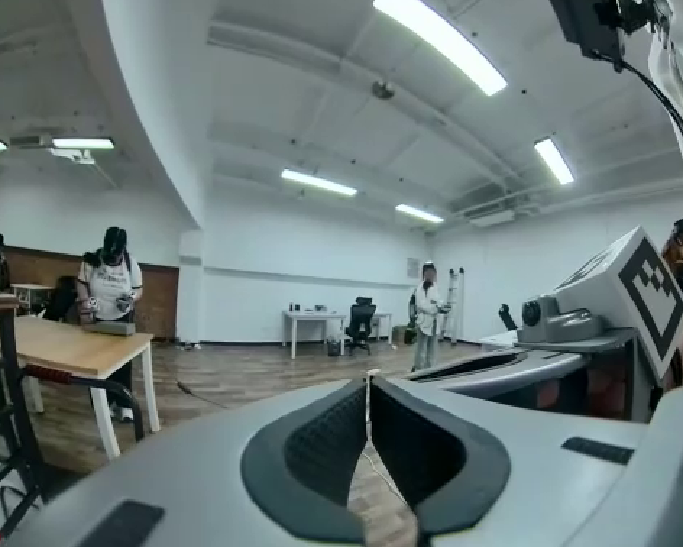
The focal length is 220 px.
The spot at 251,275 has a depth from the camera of 4284 millimetres.
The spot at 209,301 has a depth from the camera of 3939 millimetres.
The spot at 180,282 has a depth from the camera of 3626 millimetres.
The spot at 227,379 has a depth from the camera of 2473 millimetres.
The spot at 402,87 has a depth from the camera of 2079 millimetres.
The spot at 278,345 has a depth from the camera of 4469 millimetres.
